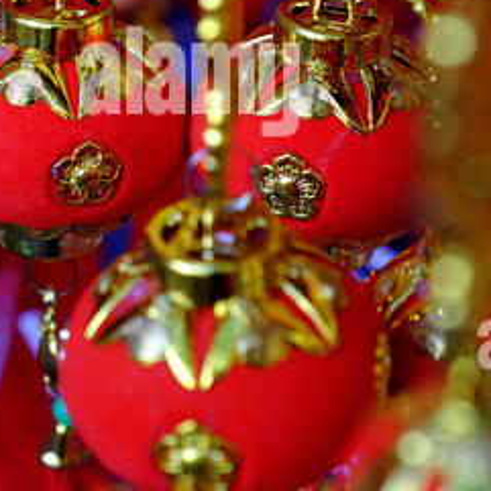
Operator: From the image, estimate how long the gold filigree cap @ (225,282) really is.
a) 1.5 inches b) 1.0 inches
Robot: a) 1.5 inches
